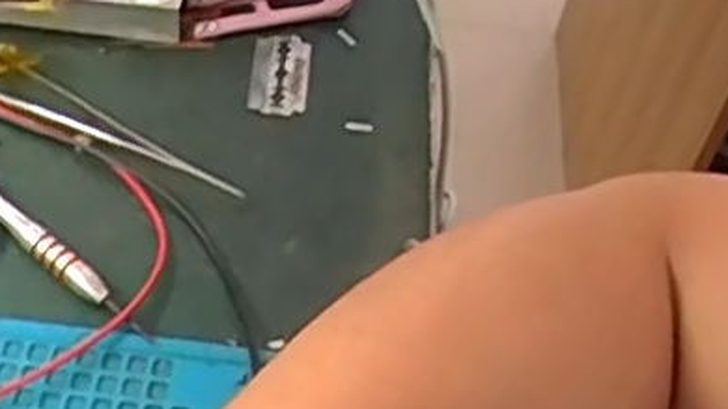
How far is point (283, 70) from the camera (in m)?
0.449
